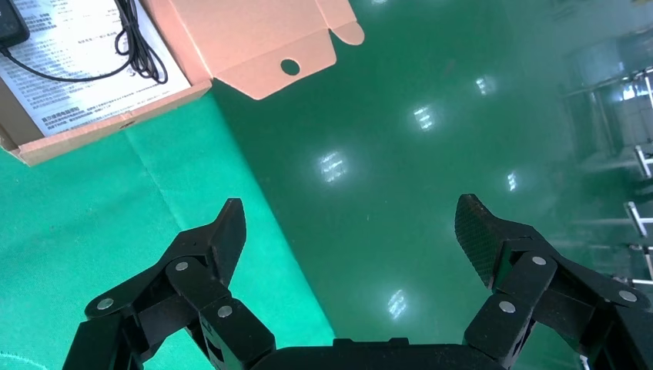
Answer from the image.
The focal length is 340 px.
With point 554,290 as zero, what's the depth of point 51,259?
~0.203m
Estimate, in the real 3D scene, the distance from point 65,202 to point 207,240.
~0.285m
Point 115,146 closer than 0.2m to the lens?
No
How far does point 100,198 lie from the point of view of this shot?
~0.326m
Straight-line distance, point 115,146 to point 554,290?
~0.375m
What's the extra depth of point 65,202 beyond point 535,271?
~0.218m
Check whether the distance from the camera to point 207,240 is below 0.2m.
Yes
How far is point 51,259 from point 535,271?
~0.372m
